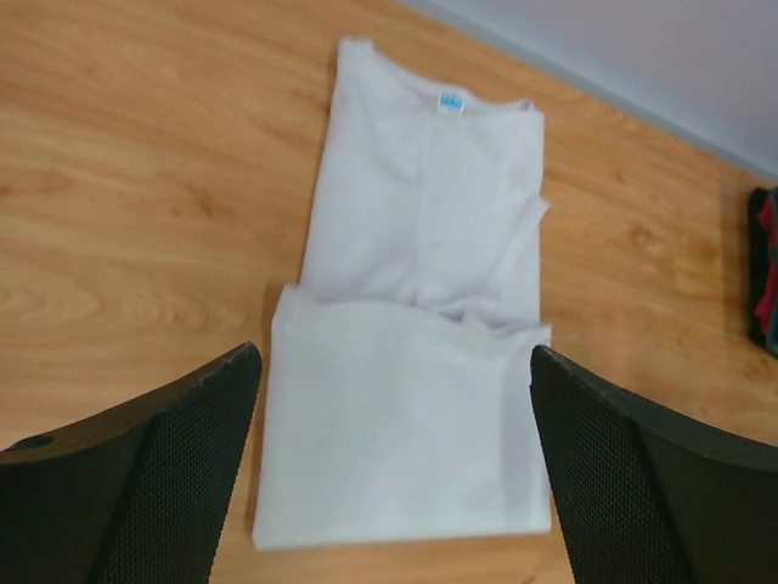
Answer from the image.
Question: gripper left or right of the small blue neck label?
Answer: left

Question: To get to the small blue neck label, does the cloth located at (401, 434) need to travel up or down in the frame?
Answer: up

